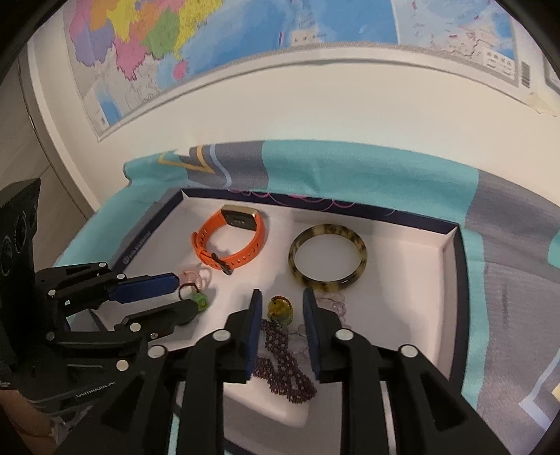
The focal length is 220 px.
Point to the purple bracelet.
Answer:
(283, 364)

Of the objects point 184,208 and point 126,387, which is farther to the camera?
point 184,208

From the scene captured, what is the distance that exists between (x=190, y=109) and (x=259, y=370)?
0.342 meters

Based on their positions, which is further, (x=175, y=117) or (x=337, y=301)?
(x=175, y=117)

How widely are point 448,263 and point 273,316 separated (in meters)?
0.139

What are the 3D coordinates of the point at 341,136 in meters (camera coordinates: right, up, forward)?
(0.068, 0.103, 0.219)

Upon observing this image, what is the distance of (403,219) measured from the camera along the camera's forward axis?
0.149 metres

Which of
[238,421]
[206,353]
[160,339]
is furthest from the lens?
[160,339]

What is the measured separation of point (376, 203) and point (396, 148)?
6.6 centimetres

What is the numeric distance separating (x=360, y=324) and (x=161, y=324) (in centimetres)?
12.9

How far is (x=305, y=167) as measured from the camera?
9.60 inches

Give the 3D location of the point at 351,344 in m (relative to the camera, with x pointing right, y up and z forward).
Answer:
(0.027, -0.043, 0.068)

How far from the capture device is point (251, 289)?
162mm

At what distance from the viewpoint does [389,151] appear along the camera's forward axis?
0.196 m

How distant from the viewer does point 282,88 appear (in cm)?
20.7

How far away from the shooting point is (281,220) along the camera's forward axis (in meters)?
0.204

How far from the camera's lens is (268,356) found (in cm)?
12.1

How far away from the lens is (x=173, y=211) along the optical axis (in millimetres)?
245
